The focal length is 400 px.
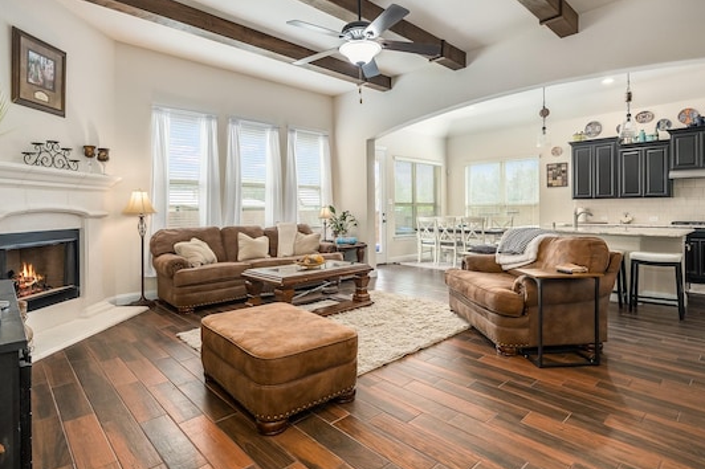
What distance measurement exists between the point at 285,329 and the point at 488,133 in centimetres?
783

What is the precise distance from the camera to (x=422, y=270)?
7394mm

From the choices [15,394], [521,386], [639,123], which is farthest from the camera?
[639,123]

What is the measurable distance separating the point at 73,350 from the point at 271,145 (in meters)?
3.92

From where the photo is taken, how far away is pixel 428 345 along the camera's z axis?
11.1 ft

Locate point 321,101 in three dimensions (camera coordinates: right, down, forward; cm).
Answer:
(-55, -238, 704)

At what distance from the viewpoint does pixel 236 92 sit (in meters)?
5.94

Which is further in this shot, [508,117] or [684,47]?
[508,117]

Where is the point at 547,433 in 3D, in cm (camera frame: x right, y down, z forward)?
(100, 101, 207)

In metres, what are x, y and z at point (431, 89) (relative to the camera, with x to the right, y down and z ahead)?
(1.12, -2.07, 5.59)

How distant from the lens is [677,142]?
598cm

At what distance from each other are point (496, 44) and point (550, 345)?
3.60m

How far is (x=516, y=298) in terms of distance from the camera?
3072 millimetres

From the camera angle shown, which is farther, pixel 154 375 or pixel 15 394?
pixel 154 375

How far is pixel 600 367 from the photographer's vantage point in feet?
9.54

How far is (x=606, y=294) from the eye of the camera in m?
3.15

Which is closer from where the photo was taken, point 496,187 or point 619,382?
point 619,382

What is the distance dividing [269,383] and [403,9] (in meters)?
2.60

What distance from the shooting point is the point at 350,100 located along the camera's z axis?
6.92 m

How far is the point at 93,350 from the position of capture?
3375mm

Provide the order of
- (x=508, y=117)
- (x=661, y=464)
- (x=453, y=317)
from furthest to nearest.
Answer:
(x=508, y=117)
(x=453, y=317)
(x=661, y=464)

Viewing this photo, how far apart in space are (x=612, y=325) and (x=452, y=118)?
5.77 meters

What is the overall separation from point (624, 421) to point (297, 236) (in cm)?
456
